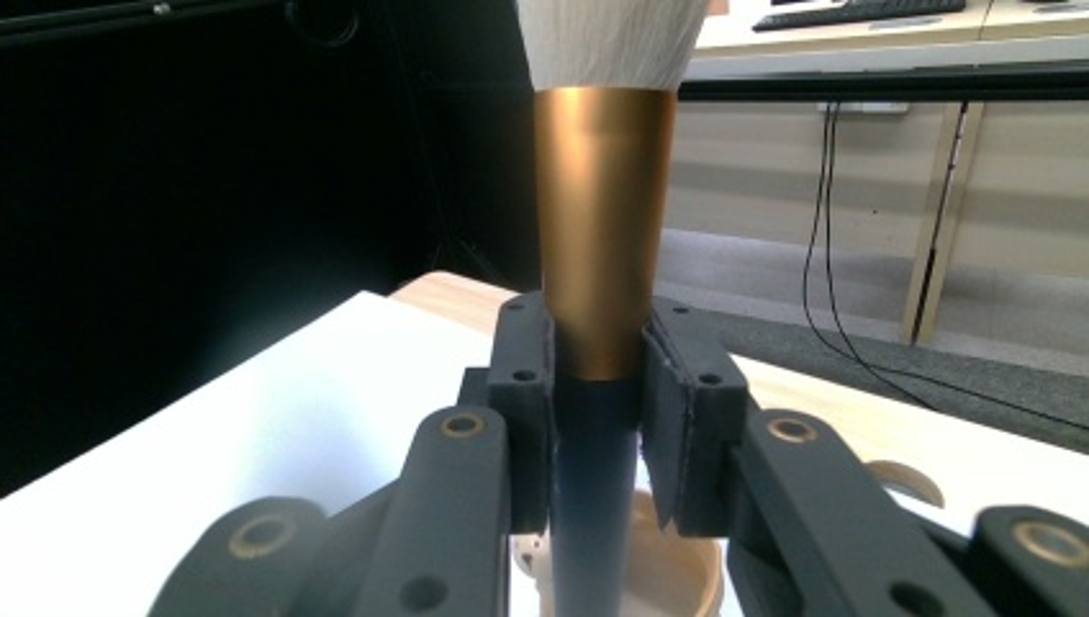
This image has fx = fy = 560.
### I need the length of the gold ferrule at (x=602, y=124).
4.1 centimetres.

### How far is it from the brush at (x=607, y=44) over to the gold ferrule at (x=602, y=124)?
1.0 centimetres.

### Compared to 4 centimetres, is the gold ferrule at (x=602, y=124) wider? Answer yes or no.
No.

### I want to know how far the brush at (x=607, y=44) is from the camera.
7.1 centimetres.

